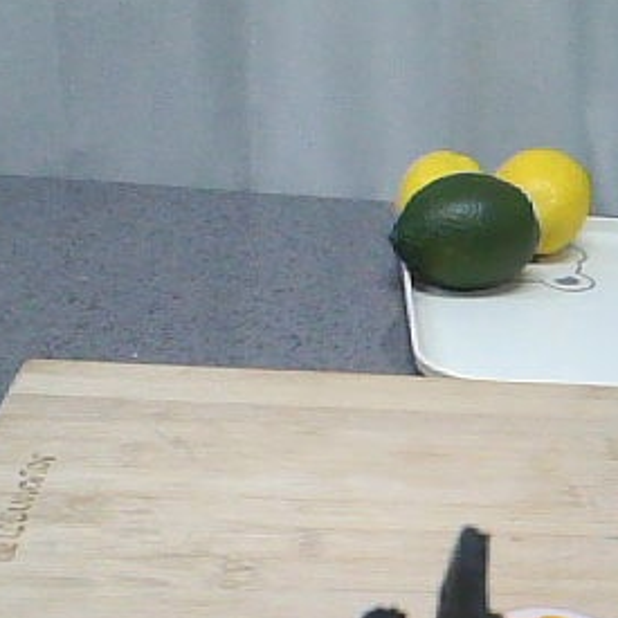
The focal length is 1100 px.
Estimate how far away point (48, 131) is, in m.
0.769
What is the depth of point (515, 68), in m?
0.776
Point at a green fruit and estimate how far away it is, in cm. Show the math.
Position in the image: (466, 232)
Opposite edges: (392, 231), (538, 231)
Size in the image = 538 - 392 = 146 px
Physical size ≈ 8.5 cm
Distance from the camera = focal length × physical size / size in the image = 1100 × 8.5 / 146 = 64.0 cm
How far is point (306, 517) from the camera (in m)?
0.409
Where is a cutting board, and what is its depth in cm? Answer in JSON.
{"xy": [160, 547], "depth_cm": 38.6}
